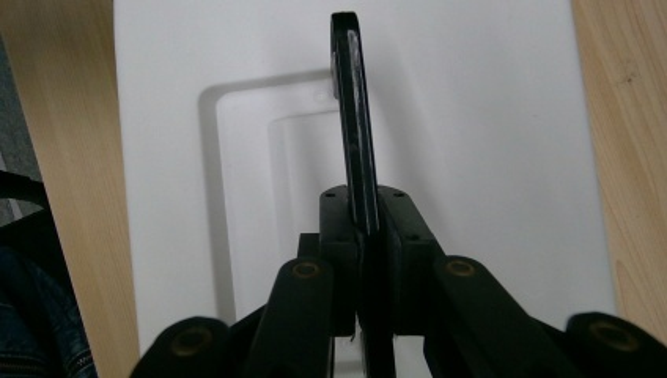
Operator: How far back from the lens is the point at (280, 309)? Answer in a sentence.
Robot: The point at (280, 309) sits 6.1 cm from the camera.
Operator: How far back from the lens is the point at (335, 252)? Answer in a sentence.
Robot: The point at (335, 252) sits 7.7 cm from the camera.
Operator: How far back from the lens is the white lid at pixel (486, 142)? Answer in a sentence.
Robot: The white lid at pixel (486, 142) sits 15.0 cm from the camera.
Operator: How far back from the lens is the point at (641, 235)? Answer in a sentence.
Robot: The point at (641, 235) sits 24.9 cm from the camera.
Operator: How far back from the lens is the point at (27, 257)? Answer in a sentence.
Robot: The point at (27, 257) sits 37.1 cm from the camera.
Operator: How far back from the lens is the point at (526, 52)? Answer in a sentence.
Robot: The point at (526, 52) sits 14.9 cm from the camera.
